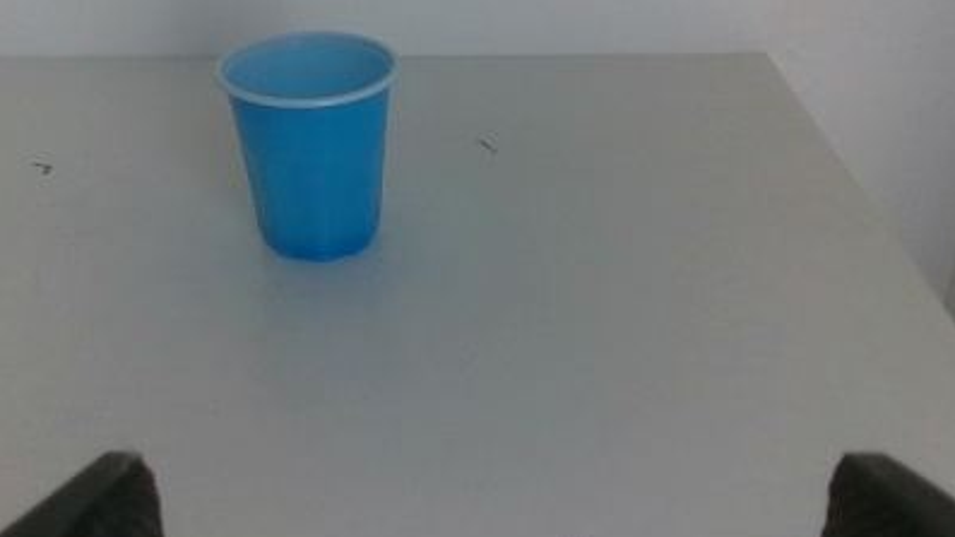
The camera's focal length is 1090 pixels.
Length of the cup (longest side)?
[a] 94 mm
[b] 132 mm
a
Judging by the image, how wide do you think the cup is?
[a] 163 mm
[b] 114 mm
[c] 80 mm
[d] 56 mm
d
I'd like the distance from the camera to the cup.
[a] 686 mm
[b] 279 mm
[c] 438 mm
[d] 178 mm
c
